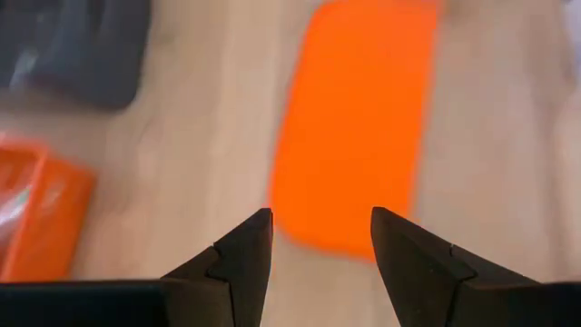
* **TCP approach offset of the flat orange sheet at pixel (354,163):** 10.3 centimeters
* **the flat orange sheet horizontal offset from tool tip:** Right: 3.4 centimeters
